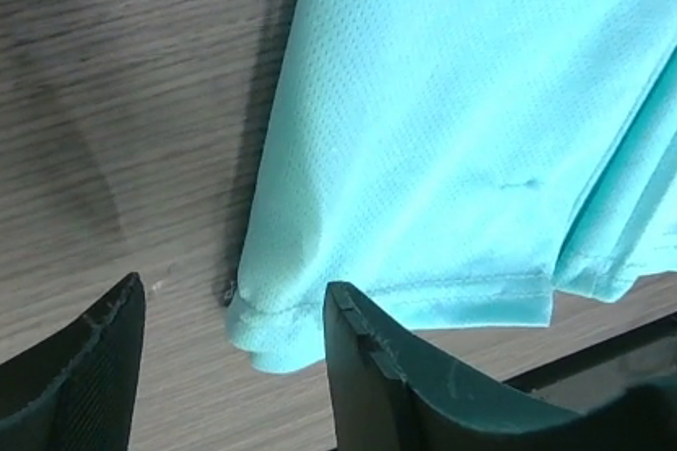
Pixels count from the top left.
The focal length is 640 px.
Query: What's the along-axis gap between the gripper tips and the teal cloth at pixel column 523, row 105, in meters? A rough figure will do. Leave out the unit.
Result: 0.05
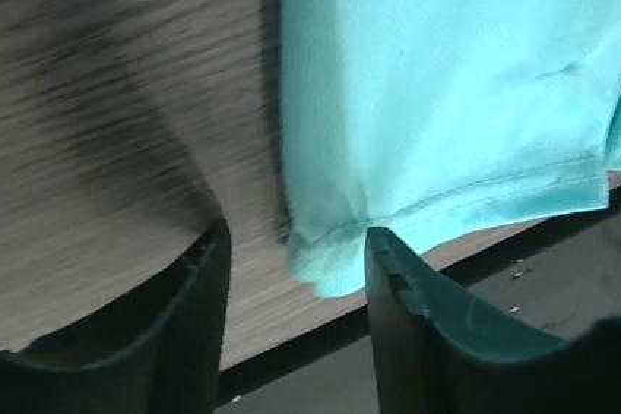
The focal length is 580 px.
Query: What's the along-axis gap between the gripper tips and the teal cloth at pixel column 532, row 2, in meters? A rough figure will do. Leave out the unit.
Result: 0.04
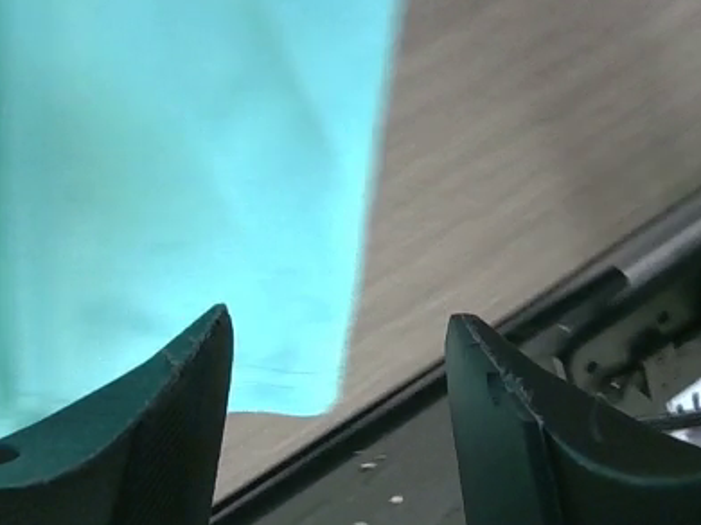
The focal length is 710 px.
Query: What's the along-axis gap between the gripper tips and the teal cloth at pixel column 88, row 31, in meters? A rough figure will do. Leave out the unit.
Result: 0.08
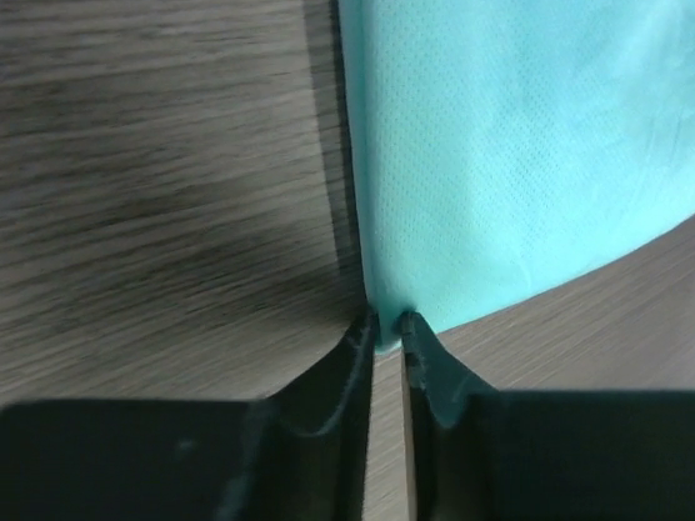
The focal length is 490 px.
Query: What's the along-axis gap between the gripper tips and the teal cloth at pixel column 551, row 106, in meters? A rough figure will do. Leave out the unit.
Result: 0.05
